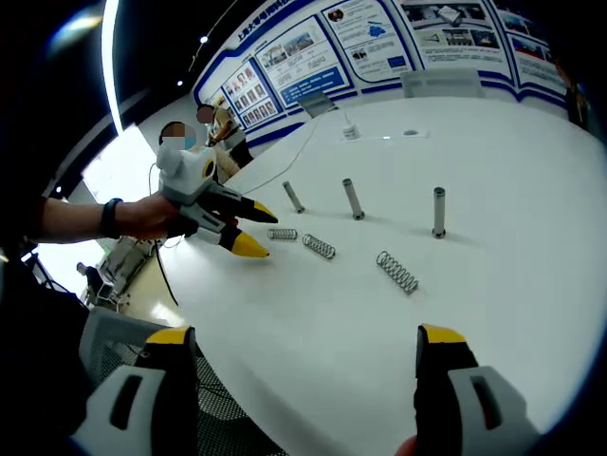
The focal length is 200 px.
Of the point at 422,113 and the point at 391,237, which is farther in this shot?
the point at 422,113

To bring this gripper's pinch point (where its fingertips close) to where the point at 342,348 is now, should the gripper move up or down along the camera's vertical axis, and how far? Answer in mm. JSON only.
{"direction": "down", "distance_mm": 37}

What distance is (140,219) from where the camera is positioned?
203 millimetres

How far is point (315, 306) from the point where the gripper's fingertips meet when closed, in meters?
0.074

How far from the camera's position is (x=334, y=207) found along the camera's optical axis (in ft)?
1.020

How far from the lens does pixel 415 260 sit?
0.599ft

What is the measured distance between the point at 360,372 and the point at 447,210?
0.684 feet

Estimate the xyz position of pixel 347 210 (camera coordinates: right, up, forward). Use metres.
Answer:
(0.060, 0.037, 0.290)

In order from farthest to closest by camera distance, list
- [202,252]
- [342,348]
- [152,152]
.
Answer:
1. [152,152]
2. [202,252]
3. [342,348]

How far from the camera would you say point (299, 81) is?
80.21 inches

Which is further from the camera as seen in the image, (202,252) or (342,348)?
(202,252)

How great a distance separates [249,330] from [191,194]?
0.587ft

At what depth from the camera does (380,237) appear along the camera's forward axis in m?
0.226

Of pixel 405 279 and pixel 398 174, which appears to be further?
pixel 398 174

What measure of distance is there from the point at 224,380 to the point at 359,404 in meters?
0.147

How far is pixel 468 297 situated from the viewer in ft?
0.420

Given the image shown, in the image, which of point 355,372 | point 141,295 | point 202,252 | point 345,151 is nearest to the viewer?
point 355,372

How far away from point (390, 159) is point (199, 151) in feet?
1.094

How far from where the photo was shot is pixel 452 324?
121 millimetres

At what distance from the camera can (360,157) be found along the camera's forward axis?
0.406 m

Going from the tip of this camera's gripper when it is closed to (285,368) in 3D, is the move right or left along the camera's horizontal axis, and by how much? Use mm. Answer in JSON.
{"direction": "left", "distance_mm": 25}

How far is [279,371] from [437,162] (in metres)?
0.382

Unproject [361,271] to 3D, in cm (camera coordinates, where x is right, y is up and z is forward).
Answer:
(5.8, -3.8, 20.5)

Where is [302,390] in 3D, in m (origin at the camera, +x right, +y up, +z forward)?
(-0.005, -0.135, 0.135)

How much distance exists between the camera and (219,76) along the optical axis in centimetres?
254.2

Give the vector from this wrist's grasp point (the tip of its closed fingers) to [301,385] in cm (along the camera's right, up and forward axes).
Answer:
(-0.9, -7.0, 1.5)

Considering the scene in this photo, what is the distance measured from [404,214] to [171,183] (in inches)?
11.78
